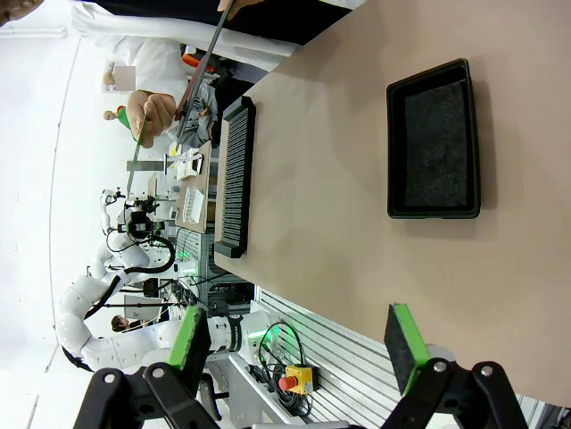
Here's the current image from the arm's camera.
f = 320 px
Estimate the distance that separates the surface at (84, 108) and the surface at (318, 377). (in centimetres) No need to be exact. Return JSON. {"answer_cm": 527}
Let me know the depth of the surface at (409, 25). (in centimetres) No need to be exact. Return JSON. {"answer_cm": 41}
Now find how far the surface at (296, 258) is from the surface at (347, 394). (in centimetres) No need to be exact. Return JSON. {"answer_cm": 39}
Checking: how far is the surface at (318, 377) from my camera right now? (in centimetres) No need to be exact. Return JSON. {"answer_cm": 84}
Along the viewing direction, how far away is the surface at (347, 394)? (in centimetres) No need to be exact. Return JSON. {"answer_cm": 72}
